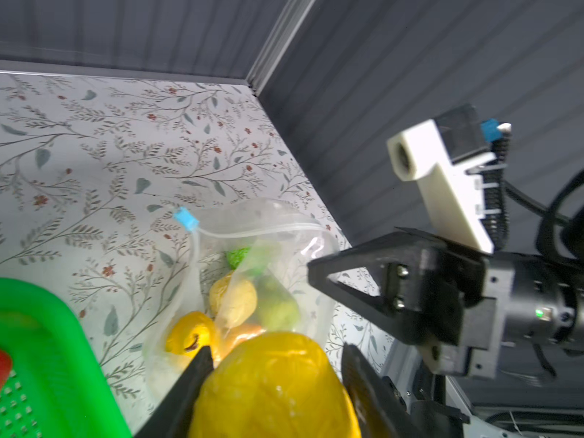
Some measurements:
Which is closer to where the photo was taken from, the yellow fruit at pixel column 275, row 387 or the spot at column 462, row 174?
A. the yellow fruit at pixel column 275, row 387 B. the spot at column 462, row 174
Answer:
A. the yellow fruit at pixel column 275, row 387
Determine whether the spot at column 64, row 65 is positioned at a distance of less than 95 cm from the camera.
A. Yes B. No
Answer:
A. Yes
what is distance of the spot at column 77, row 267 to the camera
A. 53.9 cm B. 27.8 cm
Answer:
B. 27.8 cm
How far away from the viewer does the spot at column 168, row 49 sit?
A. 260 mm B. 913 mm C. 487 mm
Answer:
C. 487 mm
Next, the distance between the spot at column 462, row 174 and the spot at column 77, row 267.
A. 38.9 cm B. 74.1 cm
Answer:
A. 38.9 cm
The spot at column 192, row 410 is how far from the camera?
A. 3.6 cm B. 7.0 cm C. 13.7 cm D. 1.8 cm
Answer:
B. 7.0 cm
